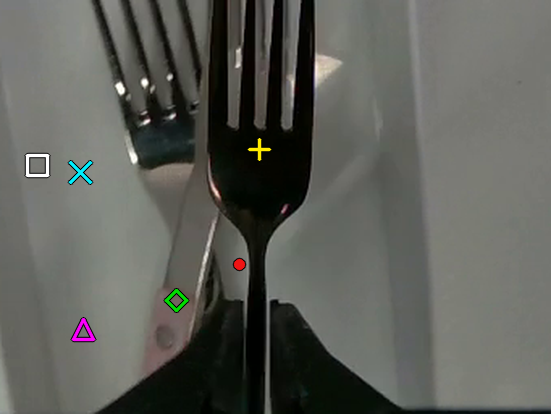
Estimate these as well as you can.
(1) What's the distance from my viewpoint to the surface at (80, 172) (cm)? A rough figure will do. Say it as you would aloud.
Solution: seventeen centimetres
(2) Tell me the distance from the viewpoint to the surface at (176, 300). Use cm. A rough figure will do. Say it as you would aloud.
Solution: seventeen centimetres
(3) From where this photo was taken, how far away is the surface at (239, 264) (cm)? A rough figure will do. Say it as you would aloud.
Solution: seventeen centimetres
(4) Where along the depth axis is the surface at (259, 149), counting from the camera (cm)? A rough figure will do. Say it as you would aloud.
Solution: fourteen centimetres
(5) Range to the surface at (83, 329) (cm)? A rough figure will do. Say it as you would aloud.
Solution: seventeen centimetres
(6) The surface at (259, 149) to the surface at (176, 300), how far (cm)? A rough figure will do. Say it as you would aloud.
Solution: five centimetres
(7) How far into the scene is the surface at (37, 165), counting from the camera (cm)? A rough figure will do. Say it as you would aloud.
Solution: seventeen centimetres
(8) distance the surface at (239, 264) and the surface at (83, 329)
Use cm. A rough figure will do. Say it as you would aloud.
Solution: five centimetres
